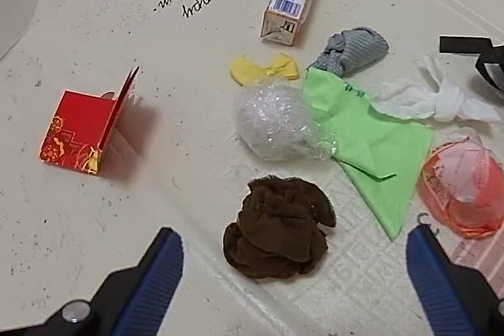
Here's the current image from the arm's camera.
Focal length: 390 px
Question: Drag the orange plastic bag @ (x=466, y=188) horizontally toward the nearest side edge of the frame. Which of its sides is at the front, left or right? Format: JSON
Answer: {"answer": "right"}

Question: If a robot correctly reported which side of the yellow bow the grey sock @ (x=351, y=51) is on, what did it report, left or right? Format: JSON
Answer: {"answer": "right"}

